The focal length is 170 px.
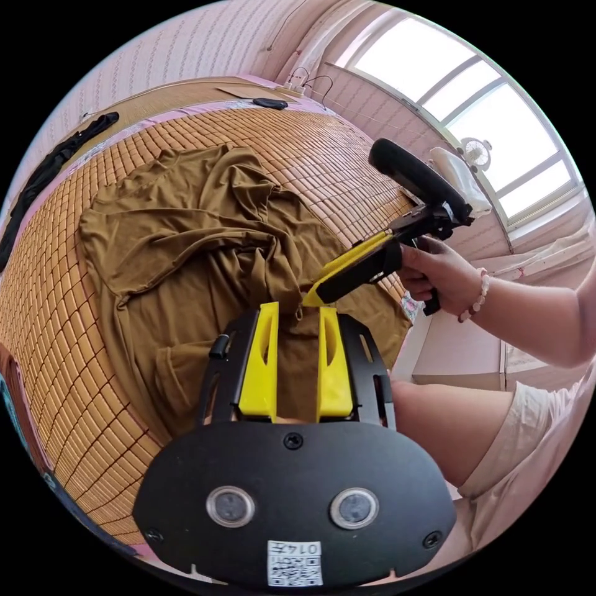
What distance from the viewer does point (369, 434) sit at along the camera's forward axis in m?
0.046

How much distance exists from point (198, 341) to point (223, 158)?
0.342 m

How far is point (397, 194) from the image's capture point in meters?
0.596

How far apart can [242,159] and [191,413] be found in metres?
0.445

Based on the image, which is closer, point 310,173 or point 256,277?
point 256,277

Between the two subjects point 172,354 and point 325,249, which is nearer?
point 172,354

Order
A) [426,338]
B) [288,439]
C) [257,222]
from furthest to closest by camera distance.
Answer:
[426,338] > [257,222] > [288,439]

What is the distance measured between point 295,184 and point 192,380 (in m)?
0.417

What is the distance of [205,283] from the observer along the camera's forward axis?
0.691ft

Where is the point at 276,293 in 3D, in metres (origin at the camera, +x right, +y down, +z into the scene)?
(-0.028, -0.012, 0.202)

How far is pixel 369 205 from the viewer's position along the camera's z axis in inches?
18.13

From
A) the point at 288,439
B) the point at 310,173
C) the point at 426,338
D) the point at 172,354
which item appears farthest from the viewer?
the point at 426,338

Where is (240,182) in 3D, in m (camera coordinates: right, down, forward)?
(-0.110, -0.223, 0.263)

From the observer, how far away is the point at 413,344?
1.422m

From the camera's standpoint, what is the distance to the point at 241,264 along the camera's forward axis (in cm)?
23.1

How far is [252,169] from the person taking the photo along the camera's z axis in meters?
0.276

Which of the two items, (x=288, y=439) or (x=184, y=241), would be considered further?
(x=184, y=241)

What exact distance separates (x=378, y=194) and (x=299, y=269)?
51.5 cm

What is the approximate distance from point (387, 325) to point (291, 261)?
0.214 meters

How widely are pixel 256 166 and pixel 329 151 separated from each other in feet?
1.275

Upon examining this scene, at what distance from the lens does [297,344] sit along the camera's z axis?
9.21 inches

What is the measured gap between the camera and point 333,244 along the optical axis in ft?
1.076

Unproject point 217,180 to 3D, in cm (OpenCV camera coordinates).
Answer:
(-15.3, -22.8, 25.2)
